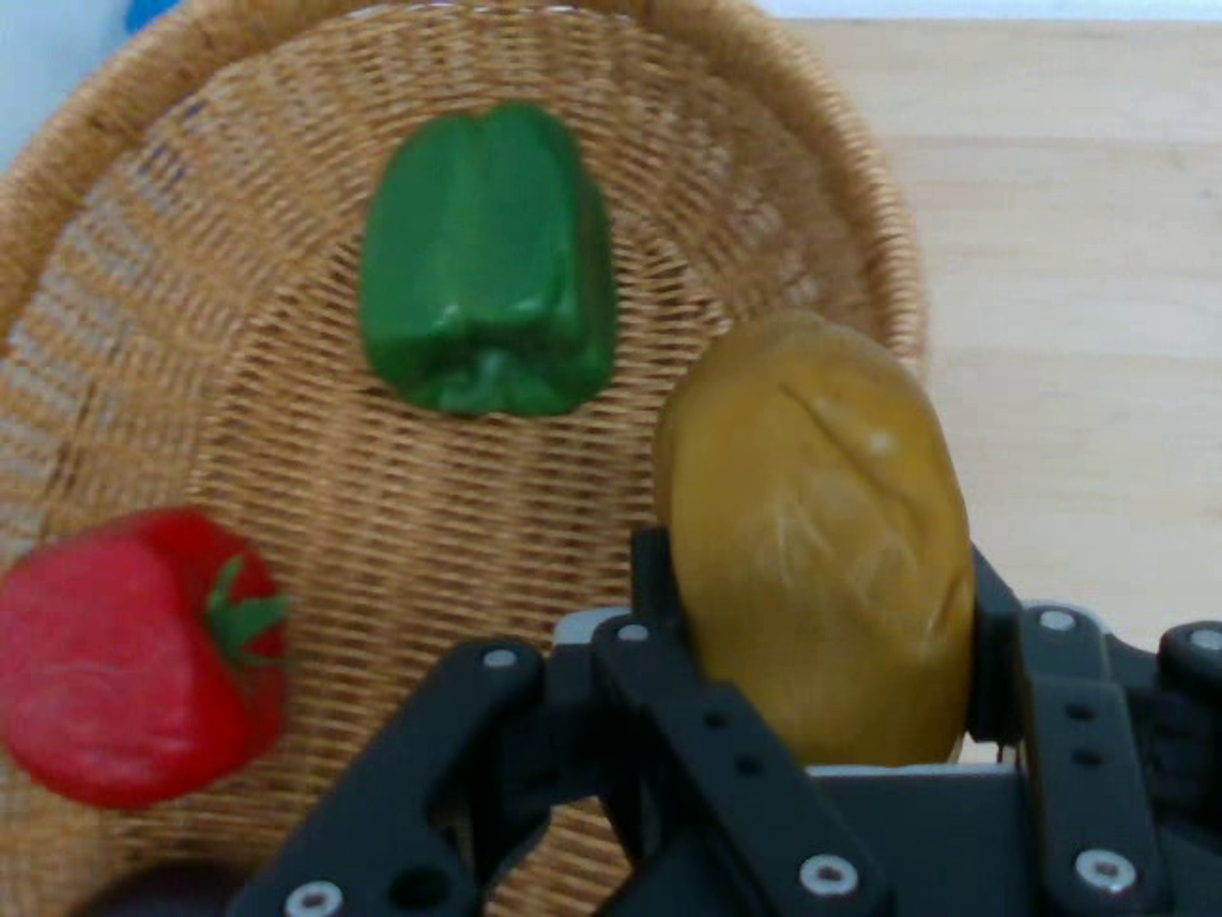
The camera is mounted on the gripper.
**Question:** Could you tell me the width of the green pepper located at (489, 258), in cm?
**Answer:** 7.1cm.

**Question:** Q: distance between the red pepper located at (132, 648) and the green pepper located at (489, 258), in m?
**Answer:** 0.132m.

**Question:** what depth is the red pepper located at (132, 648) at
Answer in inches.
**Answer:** 11.1in.

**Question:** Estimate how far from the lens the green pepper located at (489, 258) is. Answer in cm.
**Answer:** 30.5cm.

